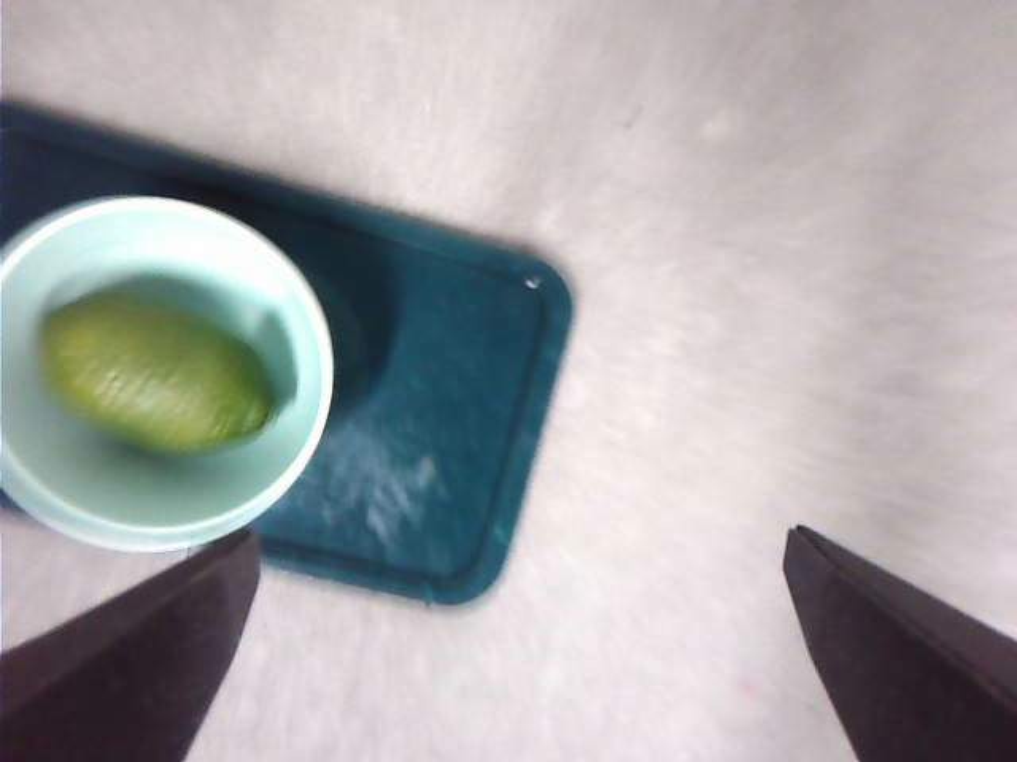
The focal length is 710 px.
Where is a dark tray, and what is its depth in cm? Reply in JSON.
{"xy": [450, 324], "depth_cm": 31.0}
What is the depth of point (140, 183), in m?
0.290
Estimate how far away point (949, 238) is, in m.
0.344
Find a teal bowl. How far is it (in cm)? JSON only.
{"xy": [118, 496], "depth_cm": 26.5}
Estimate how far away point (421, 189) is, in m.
0.307
